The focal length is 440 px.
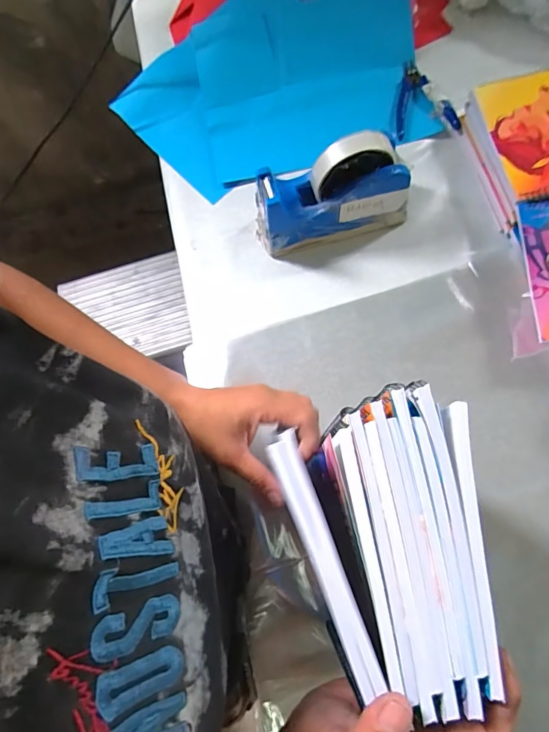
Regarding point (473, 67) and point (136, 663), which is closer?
point (136, 663)

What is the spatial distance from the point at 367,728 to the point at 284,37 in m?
0.674

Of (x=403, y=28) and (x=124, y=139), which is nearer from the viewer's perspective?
(x=403, y=28)

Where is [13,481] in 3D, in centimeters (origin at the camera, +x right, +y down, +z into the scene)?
(-9.9, 4.4, 16.5)

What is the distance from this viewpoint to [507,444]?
43.0 cm

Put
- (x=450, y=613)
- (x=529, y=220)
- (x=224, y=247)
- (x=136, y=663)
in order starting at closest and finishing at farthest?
1. (x=136, y=663)
2. (x=450, y=613)
3. (x=529, y=220)
4. (x=224, y=247)

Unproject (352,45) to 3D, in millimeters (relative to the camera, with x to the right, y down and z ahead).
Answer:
(99, -406, 553)

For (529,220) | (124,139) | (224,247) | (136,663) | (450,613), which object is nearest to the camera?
(136,663)

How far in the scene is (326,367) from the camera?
1.540ft

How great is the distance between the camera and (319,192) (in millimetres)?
444

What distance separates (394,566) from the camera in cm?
23.1

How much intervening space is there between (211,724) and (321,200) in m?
0.432

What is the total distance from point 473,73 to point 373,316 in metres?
0.362

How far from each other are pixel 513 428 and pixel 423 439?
241mm

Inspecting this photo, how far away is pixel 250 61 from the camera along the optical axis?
548 mm

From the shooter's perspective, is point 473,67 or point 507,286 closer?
point 507,286

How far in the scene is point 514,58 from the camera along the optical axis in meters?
0.550

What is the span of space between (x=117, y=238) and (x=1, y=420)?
3.710 ft

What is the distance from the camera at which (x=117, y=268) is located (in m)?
0.998

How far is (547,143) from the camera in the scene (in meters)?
0.460

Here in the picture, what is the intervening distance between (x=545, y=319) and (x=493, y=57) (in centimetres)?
37.8

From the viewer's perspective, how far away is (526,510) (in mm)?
412

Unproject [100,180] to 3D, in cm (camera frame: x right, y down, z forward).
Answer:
(-46.5, -49.7, 116.7)
